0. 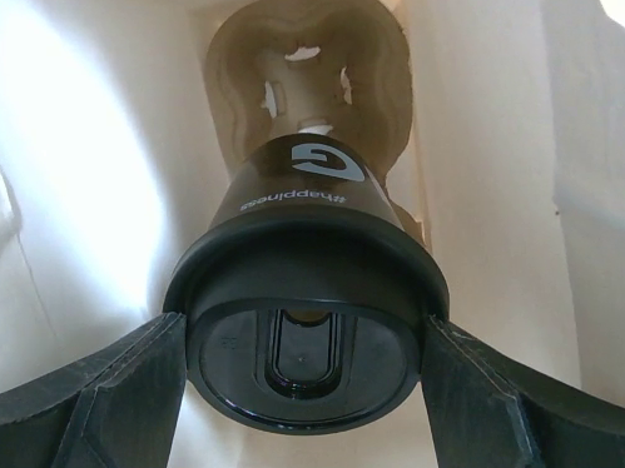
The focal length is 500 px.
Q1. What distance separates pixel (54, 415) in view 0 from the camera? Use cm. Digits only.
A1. 6.7

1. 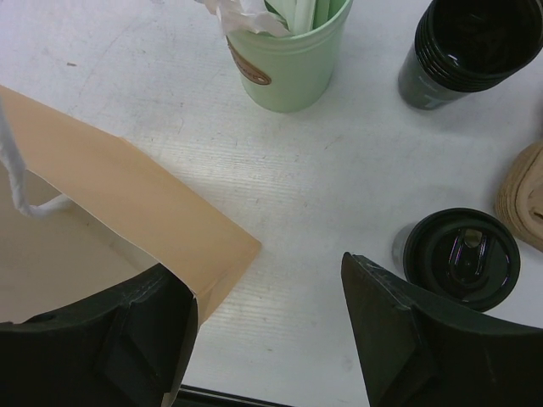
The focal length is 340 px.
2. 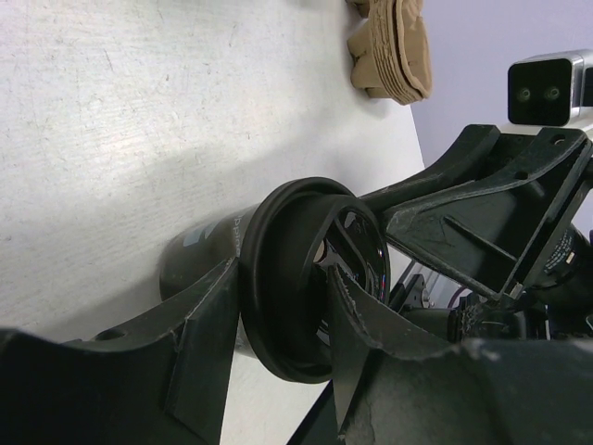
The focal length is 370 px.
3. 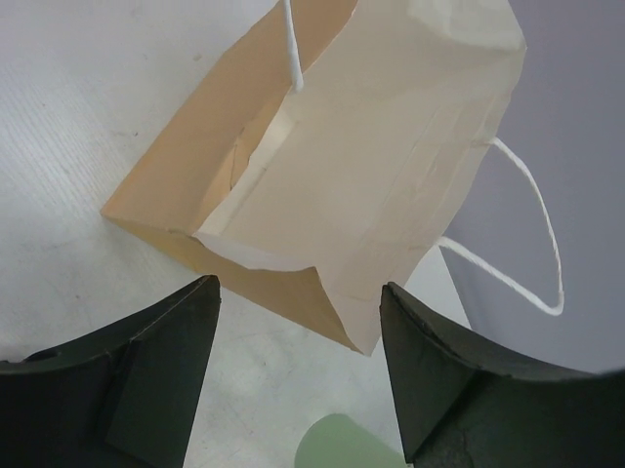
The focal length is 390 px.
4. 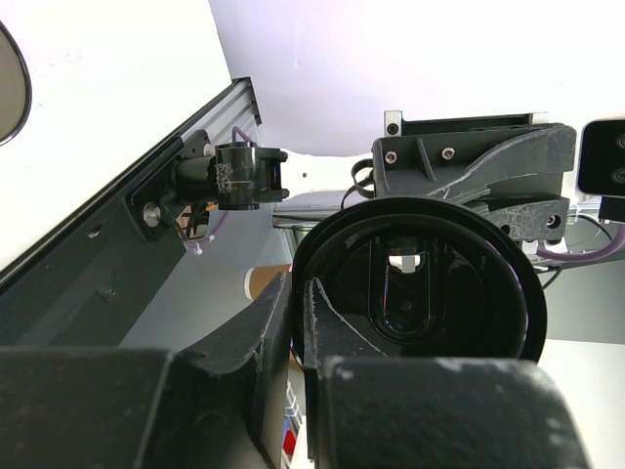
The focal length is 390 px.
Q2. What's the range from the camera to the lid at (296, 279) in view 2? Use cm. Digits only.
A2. 12.9

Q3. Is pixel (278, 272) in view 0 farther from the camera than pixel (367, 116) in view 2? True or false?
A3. False

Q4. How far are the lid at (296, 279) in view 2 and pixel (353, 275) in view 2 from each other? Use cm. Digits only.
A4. 4.1

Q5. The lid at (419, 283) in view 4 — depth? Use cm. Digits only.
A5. 14.8

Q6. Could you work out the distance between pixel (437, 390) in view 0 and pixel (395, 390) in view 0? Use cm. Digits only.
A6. 3.4

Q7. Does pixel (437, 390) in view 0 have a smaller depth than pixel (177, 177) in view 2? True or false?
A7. True

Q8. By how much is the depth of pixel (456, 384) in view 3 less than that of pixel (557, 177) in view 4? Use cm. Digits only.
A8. 13.4

